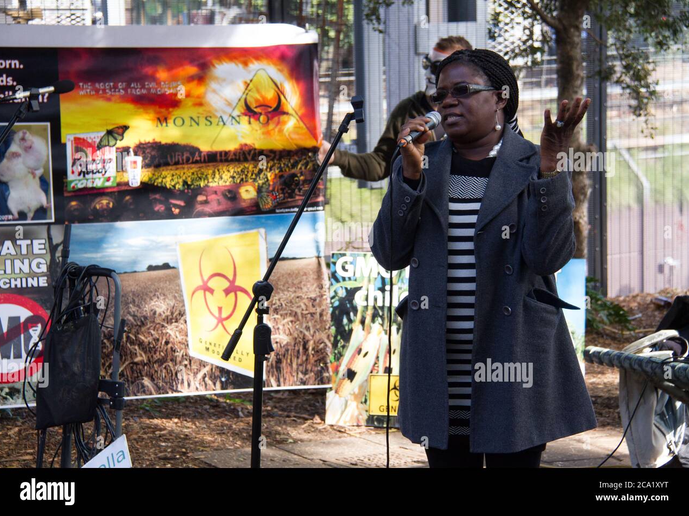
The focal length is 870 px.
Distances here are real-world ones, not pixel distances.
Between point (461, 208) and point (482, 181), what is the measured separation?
120 mm

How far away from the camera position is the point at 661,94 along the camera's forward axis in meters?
9.06

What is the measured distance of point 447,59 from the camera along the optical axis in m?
2.91

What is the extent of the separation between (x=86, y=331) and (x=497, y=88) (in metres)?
2.06

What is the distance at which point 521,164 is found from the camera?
2809mm

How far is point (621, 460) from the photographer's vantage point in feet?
17.2

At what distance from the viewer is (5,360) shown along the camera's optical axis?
532 cm

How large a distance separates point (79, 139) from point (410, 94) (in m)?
3.35

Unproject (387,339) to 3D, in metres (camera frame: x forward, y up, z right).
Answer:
(5.76, -0.54, 0.28)

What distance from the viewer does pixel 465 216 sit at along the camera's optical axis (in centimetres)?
282

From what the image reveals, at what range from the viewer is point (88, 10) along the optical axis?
21.8 feet

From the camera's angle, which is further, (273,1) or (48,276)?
(273,1)

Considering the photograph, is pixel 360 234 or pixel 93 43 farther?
pixel 360 234

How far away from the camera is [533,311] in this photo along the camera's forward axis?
276 cm

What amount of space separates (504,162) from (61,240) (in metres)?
3.44

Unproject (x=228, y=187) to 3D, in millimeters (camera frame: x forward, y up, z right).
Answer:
(5621, 461, -754)

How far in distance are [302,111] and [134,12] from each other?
2151 millimetres

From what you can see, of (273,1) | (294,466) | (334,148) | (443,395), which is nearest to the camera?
(443,395)

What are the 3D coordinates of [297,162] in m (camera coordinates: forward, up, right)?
(5.68, 0.63, -0.31)

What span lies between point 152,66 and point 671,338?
3.47 metres

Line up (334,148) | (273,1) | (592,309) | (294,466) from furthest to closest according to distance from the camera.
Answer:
(592,309)
(273,1)
(294,466)
(334,148)

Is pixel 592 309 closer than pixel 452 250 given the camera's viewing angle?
No

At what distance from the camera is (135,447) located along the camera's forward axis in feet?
17.9
